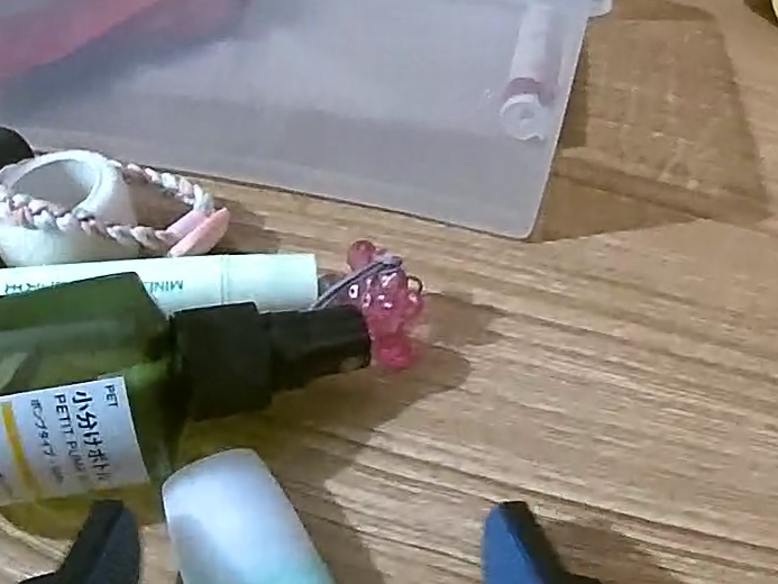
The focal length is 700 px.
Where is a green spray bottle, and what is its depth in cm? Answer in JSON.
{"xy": [72, 386], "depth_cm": 11.3}
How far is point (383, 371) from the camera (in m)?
0.158
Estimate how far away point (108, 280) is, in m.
0.132
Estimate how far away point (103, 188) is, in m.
0.169
